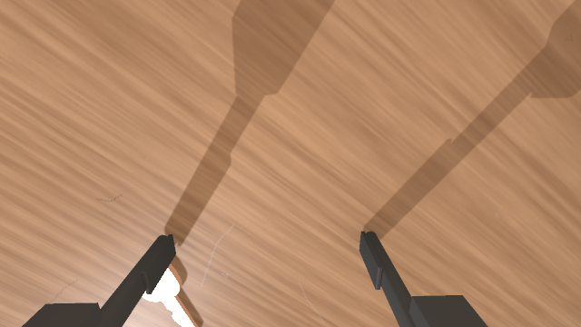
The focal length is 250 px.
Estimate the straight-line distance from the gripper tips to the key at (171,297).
0.059 m
